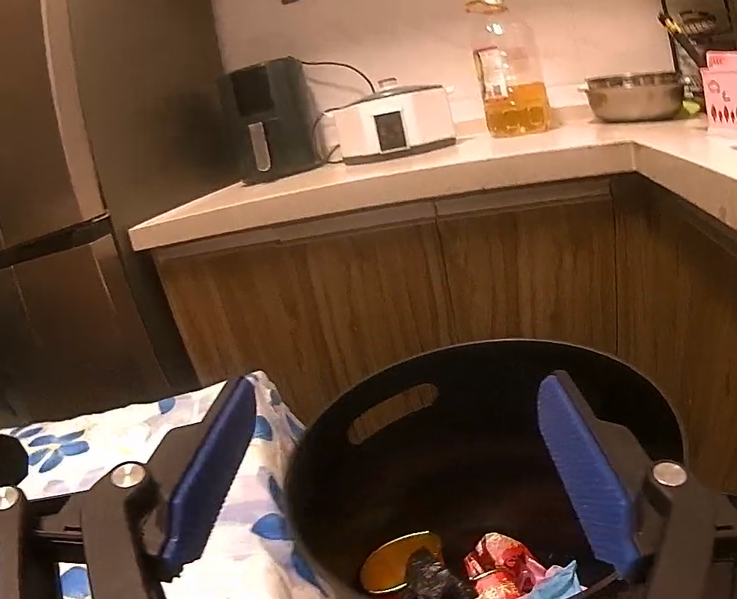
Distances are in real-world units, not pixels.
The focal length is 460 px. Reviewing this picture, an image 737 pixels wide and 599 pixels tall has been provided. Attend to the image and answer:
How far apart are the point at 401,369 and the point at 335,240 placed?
1.636 feet

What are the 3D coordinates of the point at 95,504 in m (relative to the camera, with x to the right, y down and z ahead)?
(-0.050, 0.038, 0.068)

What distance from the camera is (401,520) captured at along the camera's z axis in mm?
349

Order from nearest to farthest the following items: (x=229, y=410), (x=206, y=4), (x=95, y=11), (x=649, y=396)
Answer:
(x=229, y=410) → (x=649, y=396) → (x=95, y=11) → (x=206, y=4)

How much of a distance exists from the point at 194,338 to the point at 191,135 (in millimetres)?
539

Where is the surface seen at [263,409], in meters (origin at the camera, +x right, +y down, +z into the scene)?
(-0.114, 0.119, 0.480)

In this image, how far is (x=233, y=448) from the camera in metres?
0.10

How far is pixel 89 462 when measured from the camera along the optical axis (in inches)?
16.02

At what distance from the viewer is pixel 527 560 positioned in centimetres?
37.7

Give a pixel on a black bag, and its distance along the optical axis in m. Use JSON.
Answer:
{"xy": [429, 582], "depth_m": 0.249}

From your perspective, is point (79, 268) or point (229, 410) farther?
point (79, 268)

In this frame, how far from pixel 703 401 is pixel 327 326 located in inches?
25.90

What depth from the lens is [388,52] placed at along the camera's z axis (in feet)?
3.73

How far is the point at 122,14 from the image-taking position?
820 mm

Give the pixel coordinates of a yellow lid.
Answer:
(399, 555)

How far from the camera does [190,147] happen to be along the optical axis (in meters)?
1.11

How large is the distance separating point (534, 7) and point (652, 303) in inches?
33.43

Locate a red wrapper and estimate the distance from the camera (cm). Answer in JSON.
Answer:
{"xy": [499, 579], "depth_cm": 32.9}

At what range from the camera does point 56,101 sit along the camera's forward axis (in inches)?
26.96

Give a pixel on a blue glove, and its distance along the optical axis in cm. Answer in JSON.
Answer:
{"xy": [552, 585], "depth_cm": 29.7}

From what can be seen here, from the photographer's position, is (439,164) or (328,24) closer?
(439,164)
